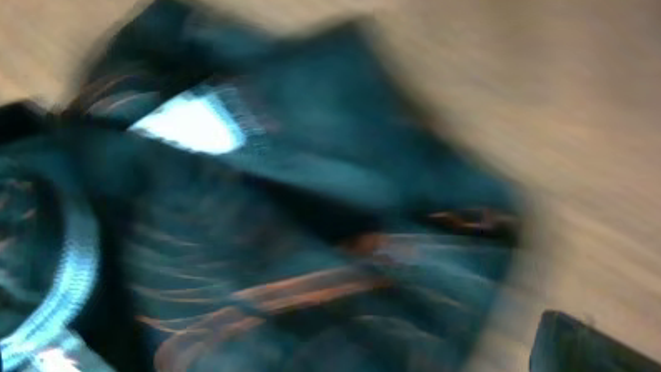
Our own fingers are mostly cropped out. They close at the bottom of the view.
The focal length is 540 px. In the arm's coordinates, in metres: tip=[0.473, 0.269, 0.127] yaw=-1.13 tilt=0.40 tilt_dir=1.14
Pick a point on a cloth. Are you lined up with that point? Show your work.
Cloth: pixel (308, 251)
Spot straight below the gripper: (347, 206)
Error right in the picture ≈ -0.014 m
Error up in the picture ≈ -0.019 m
Picture right, in the arm's axes = (cos(yaw), sin(yaw)) = (cos(-1.13), sin(-1.13)) = (0.427, -0.904)
Picture up, in the arm's axes = (-sin(yaw), cos(yaw)) = (0.904, 0.427)
Move = error right × picture right + error up × picture up = -0.014 × (0.427, -0.904) + (-0.019) × (0.904, 0.427) = (-0.023, 0.005) m
Target = tip + move = (0.473, 0.269) + (-0.023, 0.005) = (0.450, 0.274) m
Length of the move = √((-0.023)² + 0.005²) = 0.024 m
Lined up (within 0.02 m)? 0.024 ≥ 0.02, so no
